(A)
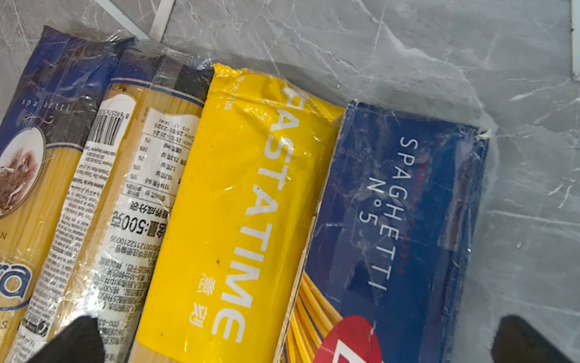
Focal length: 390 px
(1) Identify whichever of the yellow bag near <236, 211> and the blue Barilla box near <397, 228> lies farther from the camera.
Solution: yellow bag
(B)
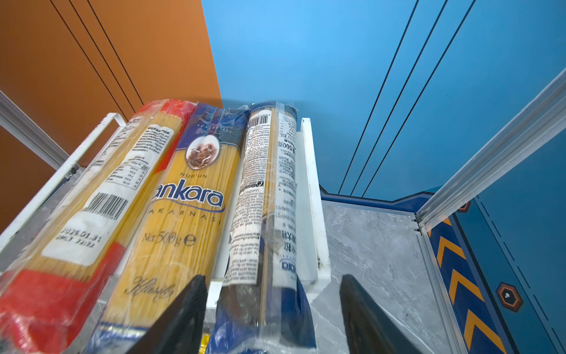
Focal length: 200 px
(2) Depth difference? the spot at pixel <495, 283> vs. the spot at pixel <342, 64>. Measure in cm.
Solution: 5.4
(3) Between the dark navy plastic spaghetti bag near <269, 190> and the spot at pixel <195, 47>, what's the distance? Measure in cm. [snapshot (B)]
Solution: 32.2
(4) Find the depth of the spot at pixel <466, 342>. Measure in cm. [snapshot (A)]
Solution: 19.9
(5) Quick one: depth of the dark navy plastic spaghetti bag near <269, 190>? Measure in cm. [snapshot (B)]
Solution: 19.4
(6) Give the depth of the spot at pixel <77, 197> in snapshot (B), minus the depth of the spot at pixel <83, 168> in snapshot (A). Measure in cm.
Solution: -5.3
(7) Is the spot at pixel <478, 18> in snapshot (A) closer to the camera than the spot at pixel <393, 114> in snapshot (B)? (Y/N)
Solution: Y
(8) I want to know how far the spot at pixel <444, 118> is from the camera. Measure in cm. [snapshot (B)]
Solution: 39.3
